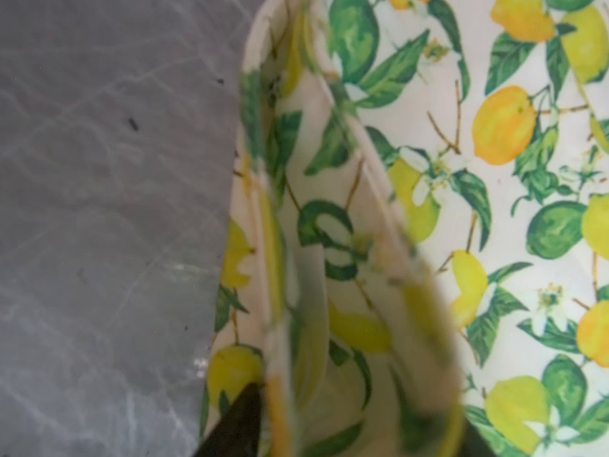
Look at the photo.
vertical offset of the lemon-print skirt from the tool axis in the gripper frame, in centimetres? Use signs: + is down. -3.9
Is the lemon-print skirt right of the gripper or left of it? right
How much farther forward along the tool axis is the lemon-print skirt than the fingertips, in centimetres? 3.0
